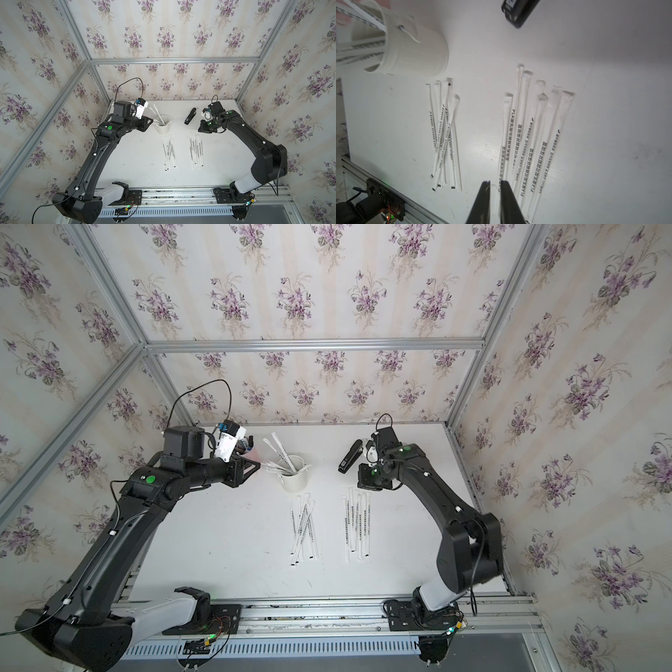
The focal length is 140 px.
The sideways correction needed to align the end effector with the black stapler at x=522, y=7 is 39 millimeters right.
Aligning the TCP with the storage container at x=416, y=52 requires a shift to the left.
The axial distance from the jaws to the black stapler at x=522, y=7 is 168 millimeters.
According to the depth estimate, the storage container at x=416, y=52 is 217 millimeters from the camera.
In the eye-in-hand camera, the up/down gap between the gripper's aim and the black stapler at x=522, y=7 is 126 millimeters up.
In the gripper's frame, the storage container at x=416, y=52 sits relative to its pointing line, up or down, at 70 millimeters up.
